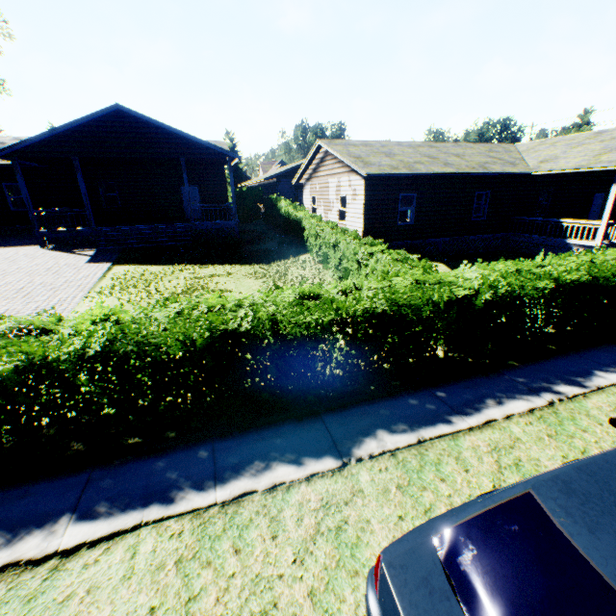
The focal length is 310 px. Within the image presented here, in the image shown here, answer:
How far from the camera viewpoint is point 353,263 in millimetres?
11422

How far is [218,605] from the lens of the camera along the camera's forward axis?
2.88 meters

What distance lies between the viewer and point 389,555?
224 centimetres

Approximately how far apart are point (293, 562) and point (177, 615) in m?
1.12

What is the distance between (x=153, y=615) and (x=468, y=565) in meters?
2.83

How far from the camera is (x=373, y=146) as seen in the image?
1845 centimetres

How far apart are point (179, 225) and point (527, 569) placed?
18858mm

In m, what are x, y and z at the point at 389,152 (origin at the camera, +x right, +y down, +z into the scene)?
(4.63, -8.86, 17.55)

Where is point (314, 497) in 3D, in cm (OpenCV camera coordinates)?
(8, 239, 389)

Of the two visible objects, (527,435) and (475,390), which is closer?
(527,435)

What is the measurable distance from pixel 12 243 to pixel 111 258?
754 cm

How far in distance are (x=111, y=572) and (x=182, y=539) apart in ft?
2.26

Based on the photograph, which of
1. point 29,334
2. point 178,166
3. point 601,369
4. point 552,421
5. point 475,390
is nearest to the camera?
point 29,334

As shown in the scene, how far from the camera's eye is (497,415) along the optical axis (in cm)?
522

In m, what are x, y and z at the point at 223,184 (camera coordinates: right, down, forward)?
(-6.05, -8.89, 22.14)

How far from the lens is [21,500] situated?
3957 mm

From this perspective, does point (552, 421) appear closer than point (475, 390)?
Yes

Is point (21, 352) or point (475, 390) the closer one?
point (21, 352)

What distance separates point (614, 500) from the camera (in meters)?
2.12

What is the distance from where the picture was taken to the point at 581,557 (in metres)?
1.87

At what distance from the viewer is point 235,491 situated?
157 inches

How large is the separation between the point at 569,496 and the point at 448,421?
303cm

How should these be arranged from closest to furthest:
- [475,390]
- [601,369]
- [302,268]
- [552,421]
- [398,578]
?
[398,578] → [552,421] → [475,390] → [601,369] → [302,268]
